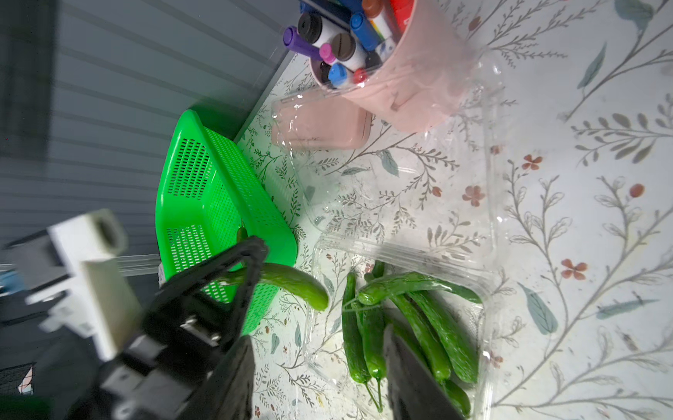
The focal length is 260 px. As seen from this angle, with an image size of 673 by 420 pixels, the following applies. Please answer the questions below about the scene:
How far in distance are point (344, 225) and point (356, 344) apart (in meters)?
0.13

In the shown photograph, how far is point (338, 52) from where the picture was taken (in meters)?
0.17

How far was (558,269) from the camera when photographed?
0.650 feet

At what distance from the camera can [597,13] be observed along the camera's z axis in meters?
0.19

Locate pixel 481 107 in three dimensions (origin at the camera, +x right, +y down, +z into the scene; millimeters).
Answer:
(126, -84, 234)

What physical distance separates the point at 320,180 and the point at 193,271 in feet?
0.69

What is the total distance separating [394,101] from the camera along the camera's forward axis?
0.20m

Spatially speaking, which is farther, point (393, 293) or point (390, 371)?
point (393, 293)

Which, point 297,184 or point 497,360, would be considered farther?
point 297,184

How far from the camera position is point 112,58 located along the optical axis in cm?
36.2

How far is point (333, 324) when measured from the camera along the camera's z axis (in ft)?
1.09

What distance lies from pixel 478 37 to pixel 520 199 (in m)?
0.14

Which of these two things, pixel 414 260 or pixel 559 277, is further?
pixel 414 260

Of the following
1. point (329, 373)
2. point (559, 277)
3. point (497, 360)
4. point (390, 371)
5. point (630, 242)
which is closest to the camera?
point (390, 371)

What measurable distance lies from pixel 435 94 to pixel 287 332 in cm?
35.0

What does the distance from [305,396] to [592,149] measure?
0.39 metres

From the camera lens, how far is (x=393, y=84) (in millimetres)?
180

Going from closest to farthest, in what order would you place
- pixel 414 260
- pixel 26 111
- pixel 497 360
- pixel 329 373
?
pixel 497 360
pixel 414 260
pixel 329 373
pixel 26 111

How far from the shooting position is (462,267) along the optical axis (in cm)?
24.0

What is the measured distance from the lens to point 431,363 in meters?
0.23

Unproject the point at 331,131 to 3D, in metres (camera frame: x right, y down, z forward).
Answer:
(-0.008, -0.089, 0.310)

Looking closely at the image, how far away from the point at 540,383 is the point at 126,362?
28.1 cm

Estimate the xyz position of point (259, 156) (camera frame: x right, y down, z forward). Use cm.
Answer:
(-14.3, -9.2, 46.5)
